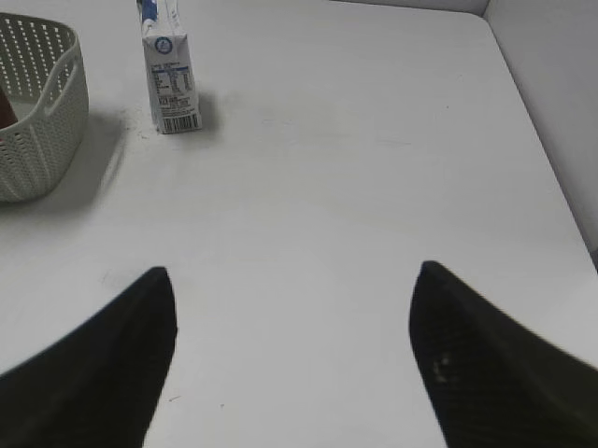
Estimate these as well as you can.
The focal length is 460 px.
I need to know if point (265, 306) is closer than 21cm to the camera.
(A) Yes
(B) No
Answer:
(B)
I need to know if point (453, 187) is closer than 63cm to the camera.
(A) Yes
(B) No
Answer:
(A)
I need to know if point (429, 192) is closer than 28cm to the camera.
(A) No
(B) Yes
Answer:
(A)
